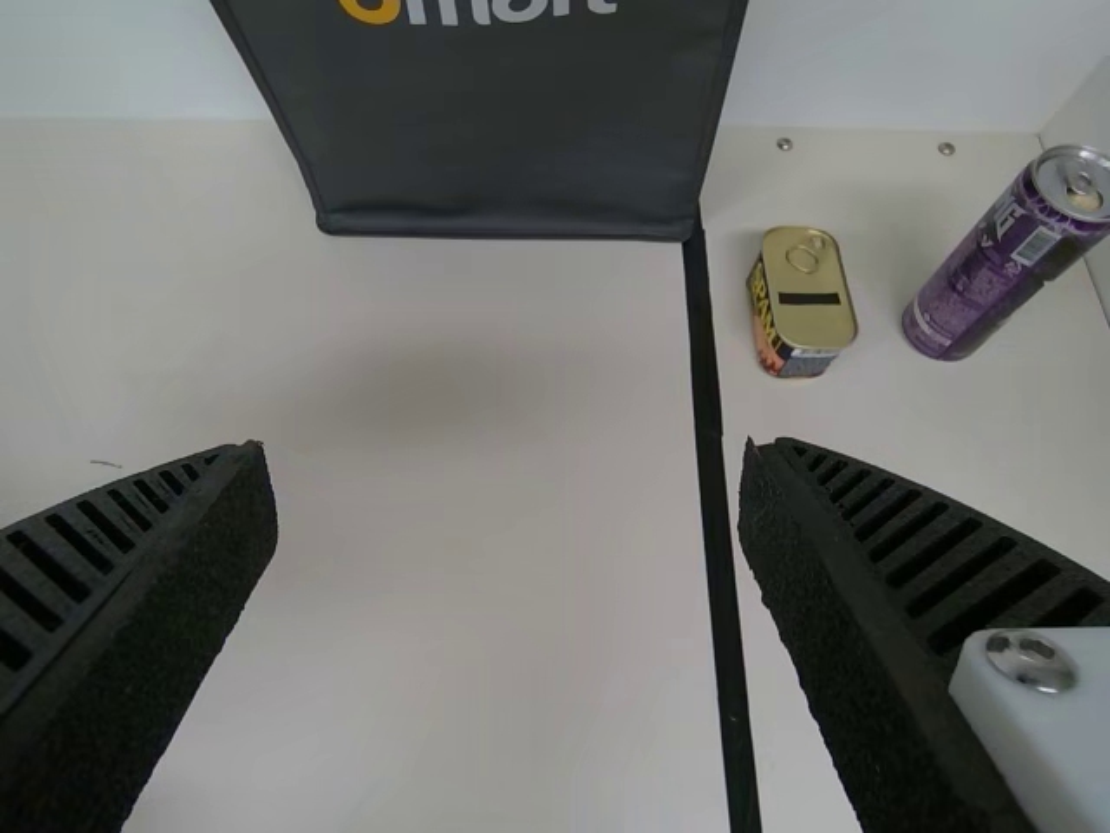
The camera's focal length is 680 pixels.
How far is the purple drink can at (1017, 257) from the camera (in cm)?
39.7
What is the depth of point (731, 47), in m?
0.393
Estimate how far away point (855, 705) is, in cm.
7.5
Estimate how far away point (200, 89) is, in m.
0.563
